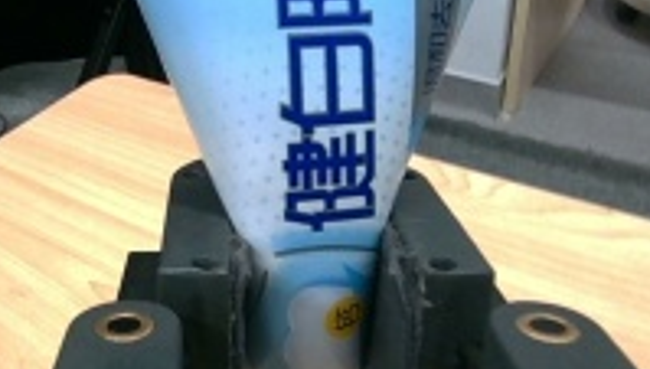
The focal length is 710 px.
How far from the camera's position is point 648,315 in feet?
1.112

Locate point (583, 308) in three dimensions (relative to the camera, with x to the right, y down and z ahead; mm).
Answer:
(116, 56, 342)

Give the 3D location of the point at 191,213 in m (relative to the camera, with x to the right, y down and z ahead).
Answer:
(-0.017, 0.004, 0.086)

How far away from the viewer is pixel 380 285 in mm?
85

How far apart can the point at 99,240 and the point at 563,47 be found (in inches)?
61.66

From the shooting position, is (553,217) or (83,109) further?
(83,109)

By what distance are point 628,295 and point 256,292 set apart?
0.304m

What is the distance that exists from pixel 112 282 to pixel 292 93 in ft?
1.013

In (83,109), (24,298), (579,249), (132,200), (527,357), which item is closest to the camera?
(527,357)

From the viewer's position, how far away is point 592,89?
1.597 m

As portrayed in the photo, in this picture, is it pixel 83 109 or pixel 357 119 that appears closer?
pixel 357 119

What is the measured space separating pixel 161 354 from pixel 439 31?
0.147 feet

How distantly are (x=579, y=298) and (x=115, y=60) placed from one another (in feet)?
4.515

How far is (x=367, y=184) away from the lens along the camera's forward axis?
8.2cm

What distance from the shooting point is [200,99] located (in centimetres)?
7.8

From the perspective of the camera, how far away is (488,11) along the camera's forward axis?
1.478 metres

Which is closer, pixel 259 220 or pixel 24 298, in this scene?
pixel 259 220

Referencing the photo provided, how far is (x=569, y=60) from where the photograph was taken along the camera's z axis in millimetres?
1696

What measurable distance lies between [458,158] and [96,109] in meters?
1.011

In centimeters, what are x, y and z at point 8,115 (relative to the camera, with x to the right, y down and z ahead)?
(-77.2, -16.7, 164.3)

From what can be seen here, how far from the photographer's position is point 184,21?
7.5 centimetres

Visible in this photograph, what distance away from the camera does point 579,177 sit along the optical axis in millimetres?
1359

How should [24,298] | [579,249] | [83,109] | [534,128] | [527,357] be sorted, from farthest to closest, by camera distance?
[534,128]
[83,109]
[579,249]
[24,298]
[527,357]
